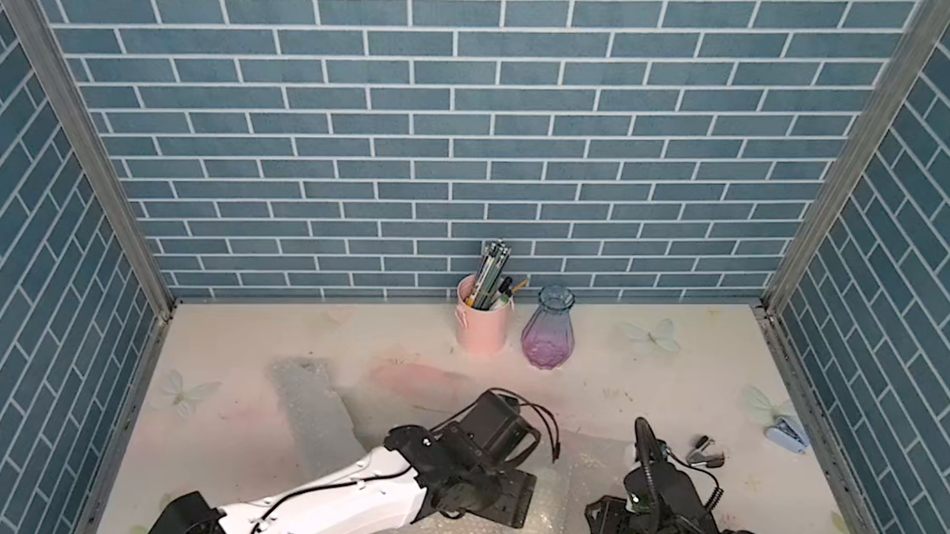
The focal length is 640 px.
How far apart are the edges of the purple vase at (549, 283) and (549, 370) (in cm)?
15.5
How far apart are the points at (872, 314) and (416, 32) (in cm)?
81.0
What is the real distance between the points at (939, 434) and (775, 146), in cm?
48.8
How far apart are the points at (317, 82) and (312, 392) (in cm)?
46.8
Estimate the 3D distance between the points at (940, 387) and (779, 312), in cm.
43.2
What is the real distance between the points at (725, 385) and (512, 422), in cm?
61.8
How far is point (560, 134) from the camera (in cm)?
100.2
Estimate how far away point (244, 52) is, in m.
0.91
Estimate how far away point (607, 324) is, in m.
1.21
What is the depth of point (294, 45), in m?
0.90
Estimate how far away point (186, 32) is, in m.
0.89
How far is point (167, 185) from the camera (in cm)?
107.4
